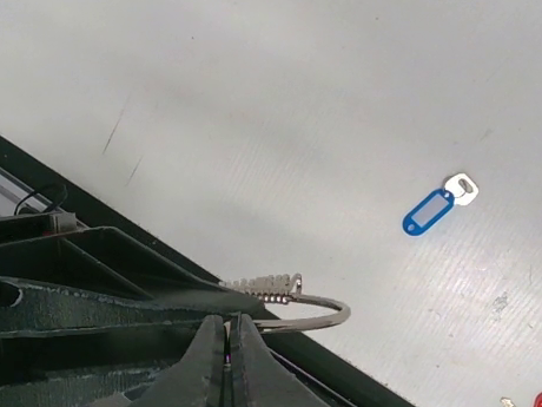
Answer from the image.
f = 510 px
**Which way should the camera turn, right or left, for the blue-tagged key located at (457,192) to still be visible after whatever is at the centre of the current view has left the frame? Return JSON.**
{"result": "right"}

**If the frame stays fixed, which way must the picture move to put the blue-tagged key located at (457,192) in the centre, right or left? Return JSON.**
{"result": "left"}

